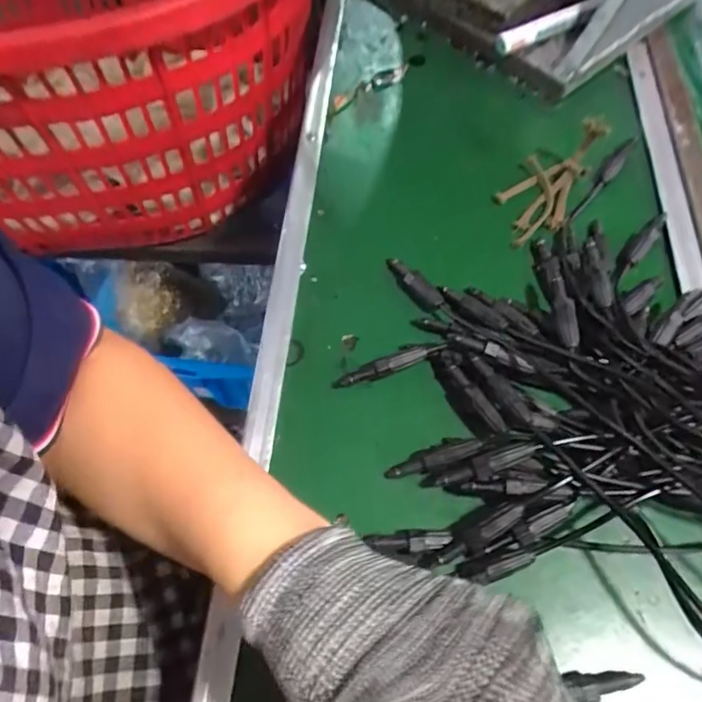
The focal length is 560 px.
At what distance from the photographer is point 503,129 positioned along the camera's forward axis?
1.613 ft

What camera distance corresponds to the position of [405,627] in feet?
0.54

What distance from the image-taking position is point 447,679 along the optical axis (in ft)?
0.50

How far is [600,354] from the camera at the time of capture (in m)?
0.32

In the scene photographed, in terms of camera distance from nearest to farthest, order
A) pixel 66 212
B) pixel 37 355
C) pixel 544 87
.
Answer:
pixel 37 355 → pixel 544 87 → pixel 66 212

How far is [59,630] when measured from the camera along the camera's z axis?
0.23 m

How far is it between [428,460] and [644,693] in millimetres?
144

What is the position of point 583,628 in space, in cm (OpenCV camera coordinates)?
(11.4, 13.6, 27.3)

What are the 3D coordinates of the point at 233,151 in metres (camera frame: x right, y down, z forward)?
(-0.127, -0.216, 0.601)

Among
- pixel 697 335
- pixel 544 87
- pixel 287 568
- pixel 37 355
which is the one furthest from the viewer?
pixel 544 87

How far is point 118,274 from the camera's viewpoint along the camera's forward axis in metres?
0.92

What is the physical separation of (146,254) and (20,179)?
0.18 m

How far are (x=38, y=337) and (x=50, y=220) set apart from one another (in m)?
0.40

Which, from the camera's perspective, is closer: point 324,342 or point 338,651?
point 338,651

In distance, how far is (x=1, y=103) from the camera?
429 mm

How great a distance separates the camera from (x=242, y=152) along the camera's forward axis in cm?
61.0

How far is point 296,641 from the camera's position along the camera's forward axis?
0.17 metres

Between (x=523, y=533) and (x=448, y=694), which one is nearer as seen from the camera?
(x=448, y=694)

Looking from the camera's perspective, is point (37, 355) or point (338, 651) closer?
point (338, 651)

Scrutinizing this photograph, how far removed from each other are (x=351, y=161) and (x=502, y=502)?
288 mm

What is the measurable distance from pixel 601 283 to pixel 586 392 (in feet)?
0.24

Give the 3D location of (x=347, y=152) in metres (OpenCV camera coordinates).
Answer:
(-0.002, -0.157, 0.441)

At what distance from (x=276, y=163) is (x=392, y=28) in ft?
0.67
